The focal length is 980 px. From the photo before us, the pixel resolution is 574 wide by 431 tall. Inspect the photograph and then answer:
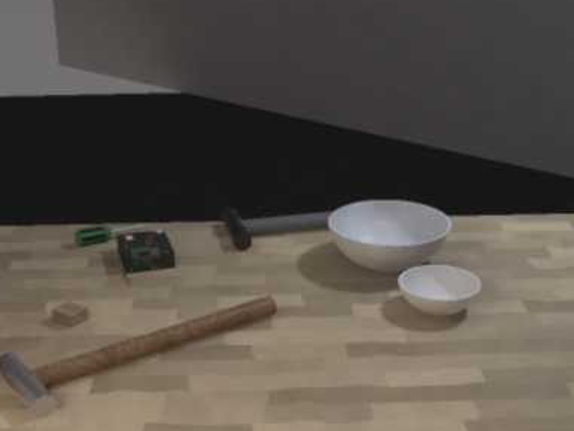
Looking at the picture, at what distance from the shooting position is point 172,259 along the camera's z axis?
1.365 meters

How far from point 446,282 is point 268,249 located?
279mm

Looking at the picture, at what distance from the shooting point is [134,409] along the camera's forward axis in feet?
3.404

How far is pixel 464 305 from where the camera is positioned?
1211 mm

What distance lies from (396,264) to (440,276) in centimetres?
6.2

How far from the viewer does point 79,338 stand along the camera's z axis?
3.880 ft

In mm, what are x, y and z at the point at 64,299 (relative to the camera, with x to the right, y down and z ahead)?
(-294, 110, 1282)

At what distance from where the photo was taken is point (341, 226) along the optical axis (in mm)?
1411

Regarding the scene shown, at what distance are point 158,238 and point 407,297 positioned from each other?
0.385 meters

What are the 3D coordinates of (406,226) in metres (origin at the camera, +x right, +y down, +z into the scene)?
(0.173, 0.017, 1.436)

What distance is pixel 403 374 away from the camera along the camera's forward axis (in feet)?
3.617

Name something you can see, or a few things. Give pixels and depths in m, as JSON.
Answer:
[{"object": "bowl", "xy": [389, 231], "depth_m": 1.439}, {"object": "box", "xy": [145, 250], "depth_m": 1.364}, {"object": "block", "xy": [70, 314], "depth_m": 1.205}]

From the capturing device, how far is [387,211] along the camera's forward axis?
144.5 cm

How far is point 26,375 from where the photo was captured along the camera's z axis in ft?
3.446
